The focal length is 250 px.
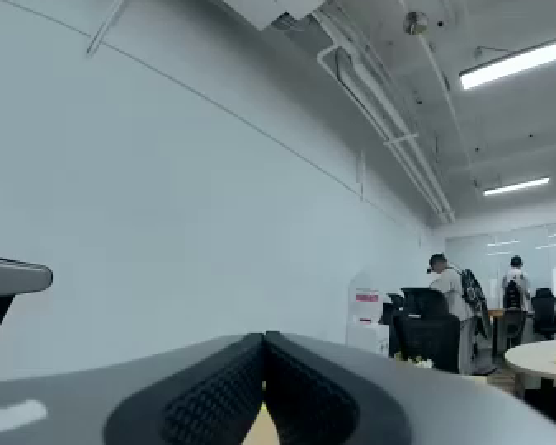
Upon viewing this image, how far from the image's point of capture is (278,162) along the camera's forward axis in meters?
1.73

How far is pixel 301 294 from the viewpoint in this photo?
5.595 feet

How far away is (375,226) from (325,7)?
223.8 cm

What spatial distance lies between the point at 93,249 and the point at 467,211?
6.05m

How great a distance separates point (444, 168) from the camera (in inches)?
176.15

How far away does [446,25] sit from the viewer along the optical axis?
188.6cm

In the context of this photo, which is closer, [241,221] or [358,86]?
[241,221]

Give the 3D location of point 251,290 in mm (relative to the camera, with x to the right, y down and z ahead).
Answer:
(-150, 395, 1404)

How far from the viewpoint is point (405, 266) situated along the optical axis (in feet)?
11.18

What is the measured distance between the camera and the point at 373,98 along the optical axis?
208.4 cm

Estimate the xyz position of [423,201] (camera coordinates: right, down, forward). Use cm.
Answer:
(298.1, -40.1, 474.1)

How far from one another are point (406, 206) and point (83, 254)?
4247mm

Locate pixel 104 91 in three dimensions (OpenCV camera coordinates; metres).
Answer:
(-0.810, -0.615, 0.927)

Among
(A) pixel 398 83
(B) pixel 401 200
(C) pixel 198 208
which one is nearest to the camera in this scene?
(C) pixel 198 208

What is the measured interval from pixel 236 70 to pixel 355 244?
72.97 inches

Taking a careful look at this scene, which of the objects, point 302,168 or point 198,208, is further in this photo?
point 302,168

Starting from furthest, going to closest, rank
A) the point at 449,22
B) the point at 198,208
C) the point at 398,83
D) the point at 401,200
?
the point at 401,200 > the point at 398,83 > the point at 449,22 > the point at 198,208

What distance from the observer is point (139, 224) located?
1.00 meters

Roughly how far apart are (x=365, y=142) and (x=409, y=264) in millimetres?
1986

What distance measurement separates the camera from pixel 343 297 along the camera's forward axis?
6.916ft

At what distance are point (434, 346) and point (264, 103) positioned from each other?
6.424ft

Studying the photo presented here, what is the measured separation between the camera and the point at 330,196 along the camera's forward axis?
7.123 ft
